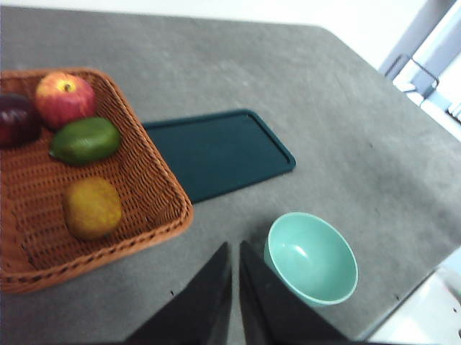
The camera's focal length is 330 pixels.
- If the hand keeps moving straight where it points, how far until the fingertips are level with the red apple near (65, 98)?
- 30.0 cm.
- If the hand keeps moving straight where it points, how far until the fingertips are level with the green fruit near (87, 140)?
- 27.6 cm.
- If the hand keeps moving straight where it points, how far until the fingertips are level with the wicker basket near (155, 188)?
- 26.0 cm.
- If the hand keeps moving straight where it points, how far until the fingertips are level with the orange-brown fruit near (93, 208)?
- 19.8 cm.
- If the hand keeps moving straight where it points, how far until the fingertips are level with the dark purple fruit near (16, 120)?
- 26.6 cm.
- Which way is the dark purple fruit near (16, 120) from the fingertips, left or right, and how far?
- Left by 25.1 cm.
